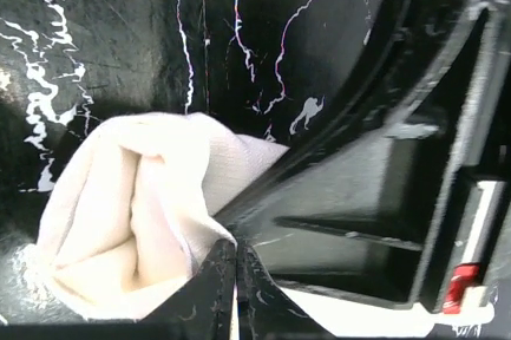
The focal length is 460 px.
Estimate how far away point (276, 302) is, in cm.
9.5
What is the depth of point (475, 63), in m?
0.128
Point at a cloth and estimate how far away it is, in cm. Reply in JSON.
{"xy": [131, 221], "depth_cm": 15.7}
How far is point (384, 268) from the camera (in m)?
0.166
